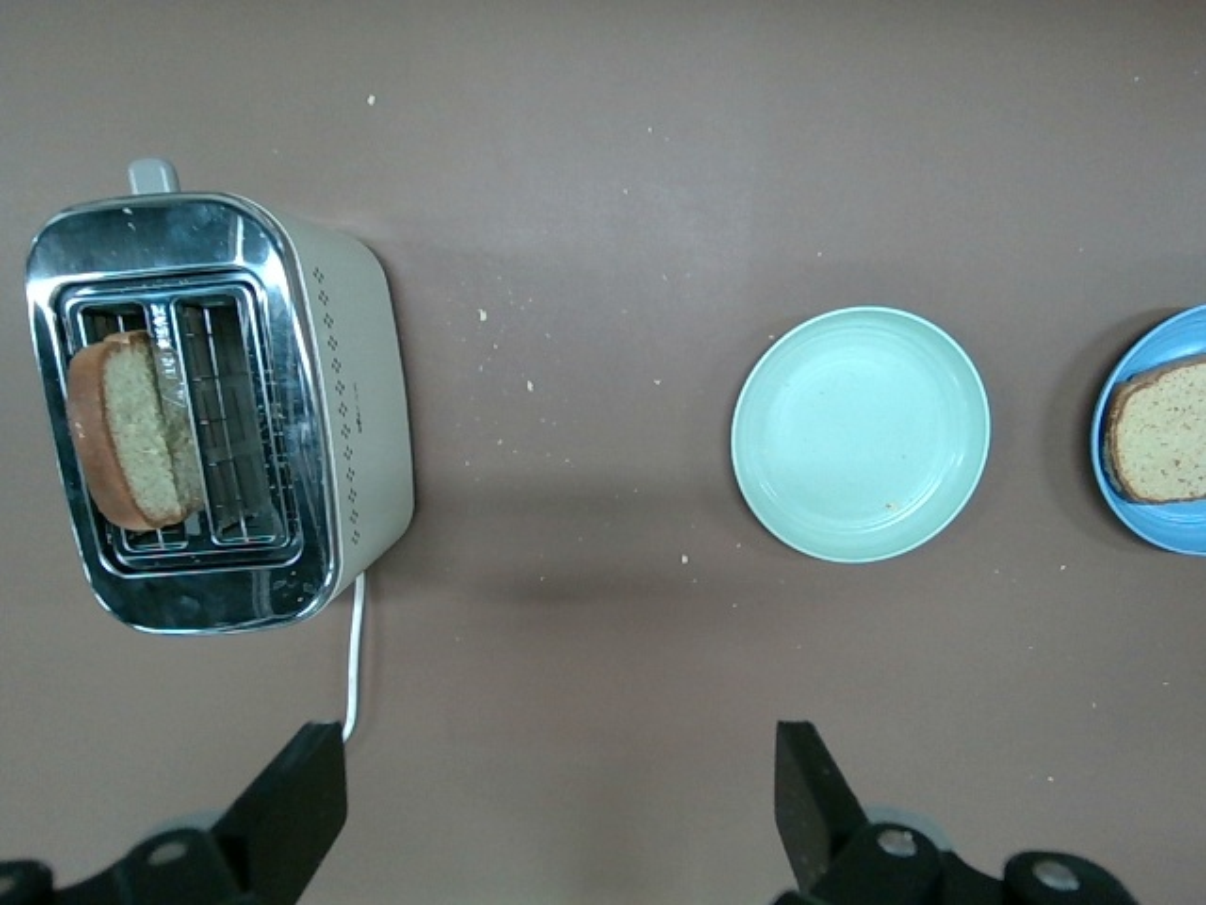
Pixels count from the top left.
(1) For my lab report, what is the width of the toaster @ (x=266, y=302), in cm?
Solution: 21.8 cm, roughly.
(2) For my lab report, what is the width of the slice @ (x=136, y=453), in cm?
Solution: 6.2 cm, roughly.
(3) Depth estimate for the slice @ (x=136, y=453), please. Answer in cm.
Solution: It's 37.6 cm away.
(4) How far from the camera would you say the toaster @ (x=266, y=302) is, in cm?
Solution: It's roughly 39.2 cm from the lens.
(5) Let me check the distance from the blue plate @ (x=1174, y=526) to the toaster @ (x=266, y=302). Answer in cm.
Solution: That's roughly 67.9 cm.
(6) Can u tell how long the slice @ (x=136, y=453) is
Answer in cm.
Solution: Best guess, 9.9 cm.
